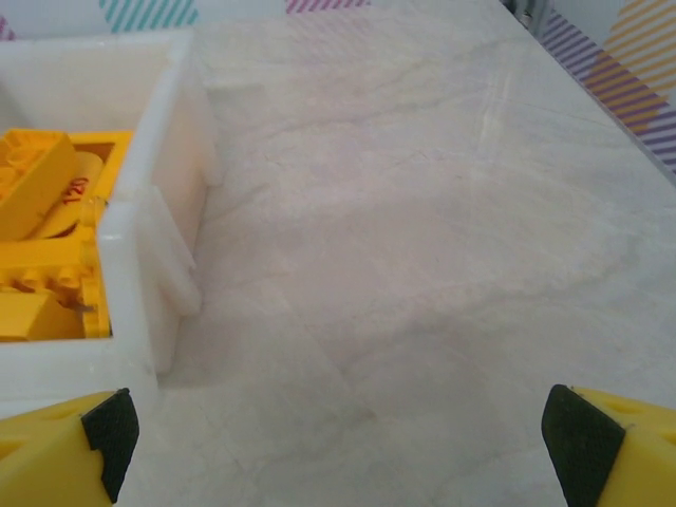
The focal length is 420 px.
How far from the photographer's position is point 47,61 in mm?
216

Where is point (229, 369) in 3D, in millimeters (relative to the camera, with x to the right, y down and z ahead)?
(-46, 51, 184)

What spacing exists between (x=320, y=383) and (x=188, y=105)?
14.7cm

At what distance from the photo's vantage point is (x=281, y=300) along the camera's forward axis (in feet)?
0.67

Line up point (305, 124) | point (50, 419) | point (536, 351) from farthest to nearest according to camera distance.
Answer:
point (305, 124), point (536, 351), point (50, 419)

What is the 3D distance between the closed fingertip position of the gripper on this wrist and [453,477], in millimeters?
90

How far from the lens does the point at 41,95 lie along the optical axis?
0.743 feet

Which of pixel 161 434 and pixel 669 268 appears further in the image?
pixel 669 268

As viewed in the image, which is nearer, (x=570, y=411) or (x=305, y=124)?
(x=570, y=411)

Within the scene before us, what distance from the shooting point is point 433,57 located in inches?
13.56

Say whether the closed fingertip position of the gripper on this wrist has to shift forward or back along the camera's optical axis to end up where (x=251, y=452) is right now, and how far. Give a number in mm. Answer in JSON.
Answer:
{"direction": "forward", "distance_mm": 70}

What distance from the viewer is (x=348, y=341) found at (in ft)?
0.62

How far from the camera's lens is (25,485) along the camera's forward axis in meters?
0.06

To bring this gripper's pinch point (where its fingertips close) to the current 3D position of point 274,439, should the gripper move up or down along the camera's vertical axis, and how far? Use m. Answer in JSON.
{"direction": "down", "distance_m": 0.039}

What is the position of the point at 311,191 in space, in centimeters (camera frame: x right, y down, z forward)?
(-1.3, -3.8, 25.1)

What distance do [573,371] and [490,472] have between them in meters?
0.06

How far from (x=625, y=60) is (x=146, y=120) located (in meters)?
0.39

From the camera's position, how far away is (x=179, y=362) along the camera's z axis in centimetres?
18.7

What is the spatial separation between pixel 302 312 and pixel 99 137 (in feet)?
0.51

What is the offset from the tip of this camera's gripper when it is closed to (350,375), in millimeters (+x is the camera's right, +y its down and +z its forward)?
(6, 17, 88)

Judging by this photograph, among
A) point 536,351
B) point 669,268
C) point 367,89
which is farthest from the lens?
point 367,89

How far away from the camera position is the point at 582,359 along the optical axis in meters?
0.18

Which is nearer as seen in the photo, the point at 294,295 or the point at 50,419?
the point at 50,419

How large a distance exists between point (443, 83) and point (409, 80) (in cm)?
2.6

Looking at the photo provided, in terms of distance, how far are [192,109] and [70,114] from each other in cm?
8.4

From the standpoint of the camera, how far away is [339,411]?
17.1cm

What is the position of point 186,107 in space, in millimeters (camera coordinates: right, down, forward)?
(-71, -71, 200)
